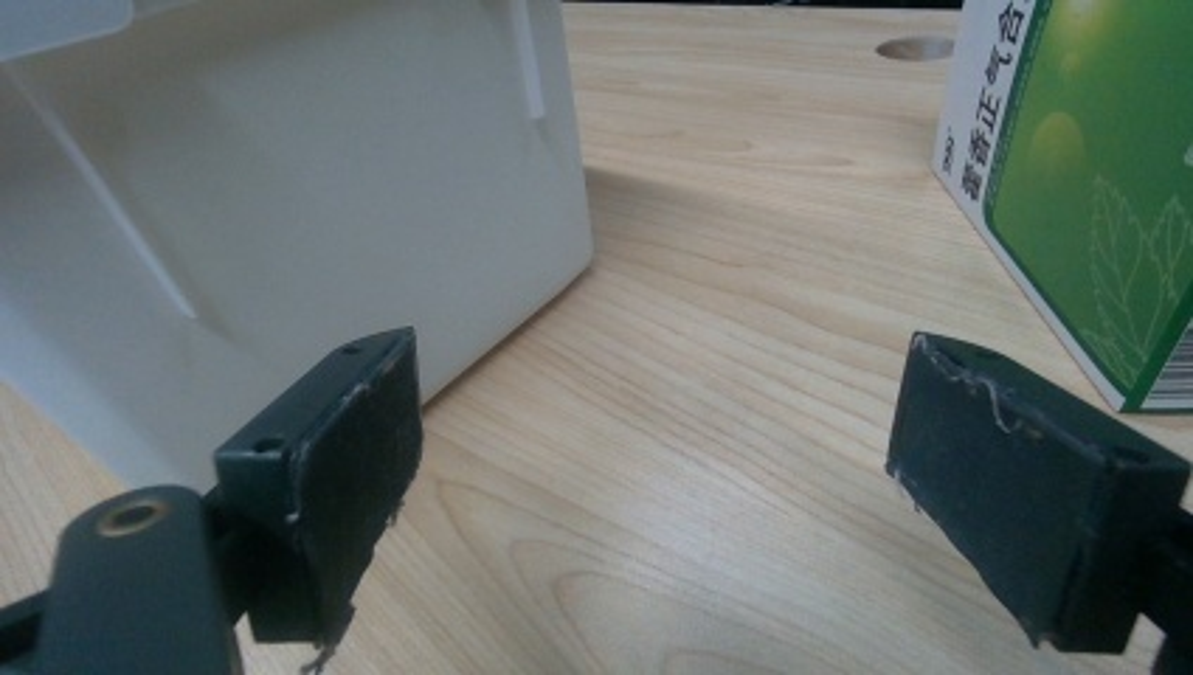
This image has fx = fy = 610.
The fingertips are 5.0 cm off the work surface.
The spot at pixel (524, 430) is 0.0 cm above the work surface.
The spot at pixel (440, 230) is 5.2 cm above the work surface.
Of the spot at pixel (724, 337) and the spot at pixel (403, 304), the spot at pixel (403, 304) is higher.
